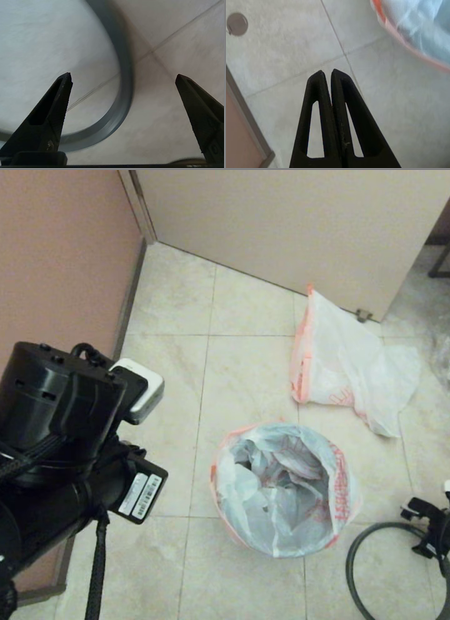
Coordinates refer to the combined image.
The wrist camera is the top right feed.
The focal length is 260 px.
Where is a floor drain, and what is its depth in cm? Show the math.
Location: (237, 24)
Endpoints: (237, 12), (237, 36)
Apparent size = 36 - 12 = 24 px
Physical size ≈ 6.1 cm
Distance = focal length · physical size / apparent size = 260 · 6.1 / 24 = 66.1 cm
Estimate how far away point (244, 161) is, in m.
0.644
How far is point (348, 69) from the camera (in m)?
0.639
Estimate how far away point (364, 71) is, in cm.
62.9
